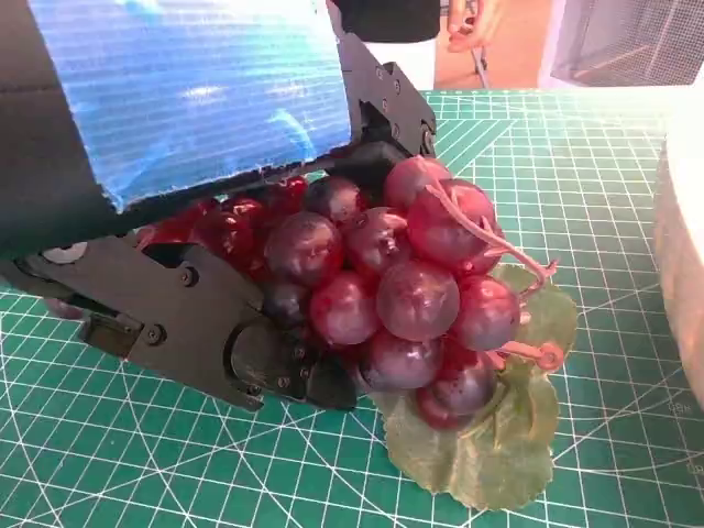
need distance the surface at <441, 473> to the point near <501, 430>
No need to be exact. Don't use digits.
two centimetres

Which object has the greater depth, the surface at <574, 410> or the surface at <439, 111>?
the surface at <439, 111>

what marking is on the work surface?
It has a grid of thin white lines, with some diagonal ones too.

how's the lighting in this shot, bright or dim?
Bright, washed out toward the right

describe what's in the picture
A black gripper is around a bunch of red grapes with a green leaf and pinkish stems, over a green cutting mat with white grid lines.

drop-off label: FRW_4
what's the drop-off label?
FRW_4

